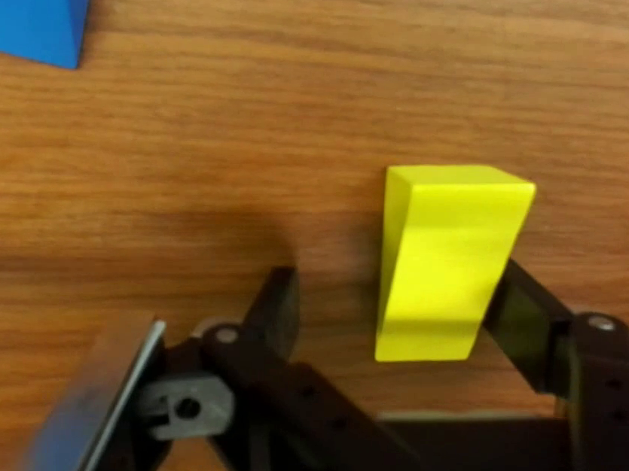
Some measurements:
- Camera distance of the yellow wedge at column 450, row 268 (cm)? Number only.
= 15.2
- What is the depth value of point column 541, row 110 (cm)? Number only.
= 16.9
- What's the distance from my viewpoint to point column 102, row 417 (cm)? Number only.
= 9.1
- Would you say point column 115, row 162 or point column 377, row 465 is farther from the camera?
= point column 115, row 162
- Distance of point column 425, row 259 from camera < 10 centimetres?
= no
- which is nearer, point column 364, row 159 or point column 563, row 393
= point column 563, row 393
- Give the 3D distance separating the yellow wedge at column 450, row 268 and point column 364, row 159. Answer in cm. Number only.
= 4.2
